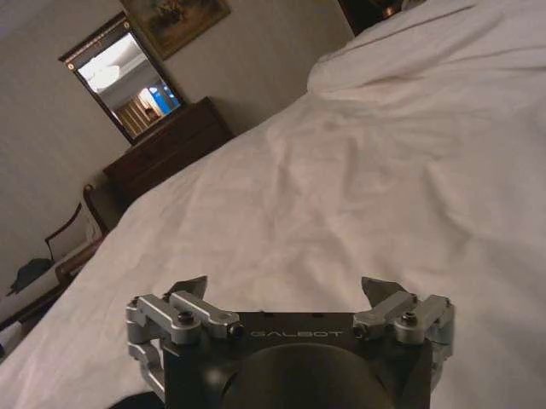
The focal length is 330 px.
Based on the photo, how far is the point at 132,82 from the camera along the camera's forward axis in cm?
314.8

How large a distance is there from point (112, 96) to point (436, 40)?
321.2cm

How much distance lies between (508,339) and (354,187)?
0.28m

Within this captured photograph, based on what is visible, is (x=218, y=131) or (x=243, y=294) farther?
(x=218, y=131)

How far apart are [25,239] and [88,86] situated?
5.758 feet

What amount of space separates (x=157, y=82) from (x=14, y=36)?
4.052ft

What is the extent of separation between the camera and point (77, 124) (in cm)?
321.2

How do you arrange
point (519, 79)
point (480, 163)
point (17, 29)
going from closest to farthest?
point (480, 163) → point (519, 79) → point (17, 29)

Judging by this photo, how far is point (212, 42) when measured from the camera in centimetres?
315.3

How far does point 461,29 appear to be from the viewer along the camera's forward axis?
547 mm

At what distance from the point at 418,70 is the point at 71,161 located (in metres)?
3.48

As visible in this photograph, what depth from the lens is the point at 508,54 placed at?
0.46 m

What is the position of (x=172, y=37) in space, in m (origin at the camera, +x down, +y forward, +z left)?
(-1.588, 3.093, 0.899)

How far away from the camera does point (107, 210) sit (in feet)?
9.71

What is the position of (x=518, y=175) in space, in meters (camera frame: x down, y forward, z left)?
(-0.028, 0.292, -0.219)

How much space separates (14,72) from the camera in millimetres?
3007

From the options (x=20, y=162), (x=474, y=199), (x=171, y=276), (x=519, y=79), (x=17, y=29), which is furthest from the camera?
(x=20, y=162)

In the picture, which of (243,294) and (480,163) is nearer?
(480,163)

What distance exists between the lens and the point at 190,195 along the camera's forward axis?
100.3 cm

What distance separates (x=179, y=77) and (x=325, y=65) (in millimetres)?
2321

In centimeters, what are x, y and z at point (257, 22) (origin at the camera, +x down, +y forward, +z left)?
(-175.2, 314.8, 11.5)

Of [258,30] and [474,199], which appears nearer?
[474,199]

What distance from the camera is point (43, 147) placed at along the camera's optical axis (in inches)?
127.42
